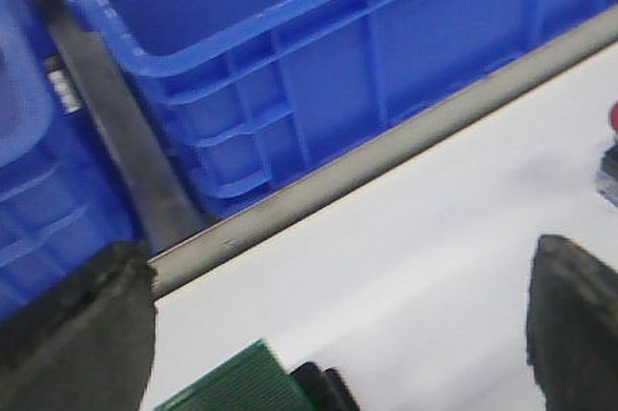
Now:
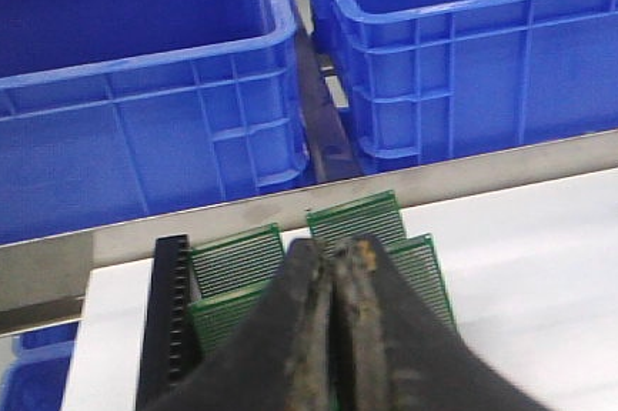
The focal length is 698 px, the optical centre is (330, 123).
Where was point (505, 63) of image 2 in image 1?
[350, 52]
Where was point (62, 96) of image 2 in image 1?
out of view
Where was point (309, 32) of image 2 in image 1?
out of view
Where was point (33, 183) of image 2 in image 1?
out of view
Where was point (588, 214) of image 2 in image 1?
[477, 197]
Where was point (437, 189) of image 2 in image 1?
[300, 204]
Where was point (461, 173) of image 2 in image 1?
[324, 179]
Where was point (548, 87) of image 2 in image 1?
[404, 58]
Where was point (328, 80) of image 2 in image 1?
hidden
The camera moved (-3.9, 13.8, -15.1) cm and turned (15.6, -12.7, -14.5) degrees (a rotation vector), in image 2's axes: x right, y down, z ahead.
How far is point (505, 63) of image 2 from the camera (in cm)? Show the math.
Match in image 1: (350, 52)
Lens distortion: small
Without the rotation = (350, 52) rotated by (-15.6, 12.7, 14.5) degrees = (502, 271)
Shift in y = 271 − 63 = 208 px
Pixels from centre = 271 − 123 = 148 px
Depth = (focal length × move down − pixels from centre × move ahead) / shift = (698 × 13.8 − 148 × (-15.1)) / 208 = (9632.4 − (-2234.8)) / 208 = 11867.2 / 208 = 57.1 cm
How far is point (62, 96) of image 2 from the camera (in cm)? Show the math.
Match in image 1: out of view, so can't triangulate
Depth ≈ 50.5 cm
